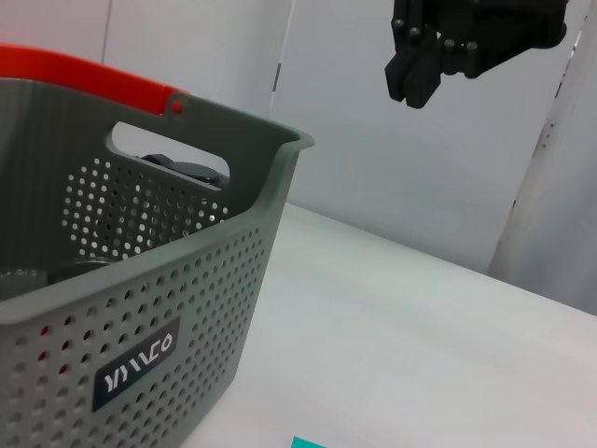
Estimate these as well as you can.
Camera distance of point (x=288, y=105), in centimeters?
Roughly 90.8 centimeters.
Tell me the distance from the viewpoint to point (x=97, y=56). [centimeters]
The camera is 53.6 centimeters from point (x=97, y=56).
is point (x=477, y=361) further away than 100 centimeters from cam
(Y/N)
N
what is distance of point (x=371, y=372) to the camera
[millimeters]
496 millimeters from the camera.
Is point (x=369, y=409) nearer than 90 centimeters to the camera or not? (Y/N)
Y
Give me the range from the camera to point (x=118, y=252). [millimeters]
Maybe 486 millimeters.
